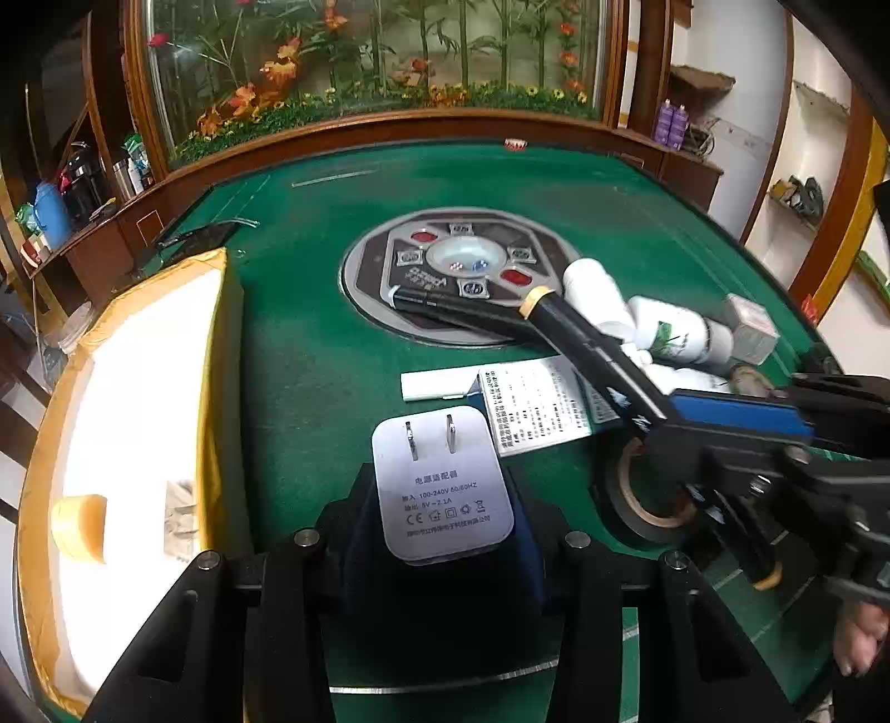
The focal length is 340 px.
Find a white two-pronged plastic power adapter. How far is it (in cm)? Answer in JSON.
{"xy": [440, 487], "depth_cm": 10.4}
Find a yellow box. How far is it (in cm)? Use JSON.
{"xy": [214, 390], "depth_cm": 12.4}
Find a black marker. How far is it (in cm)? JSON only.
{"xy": [590, 348], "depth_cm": 10.0}
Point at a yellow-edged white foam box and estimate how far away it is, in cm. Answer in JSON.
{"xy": [214, 356], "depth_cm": 13.3}
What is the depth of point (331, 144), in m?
0.914
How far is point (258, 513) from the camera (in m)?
0.132
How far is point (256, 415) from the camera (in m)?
0.164
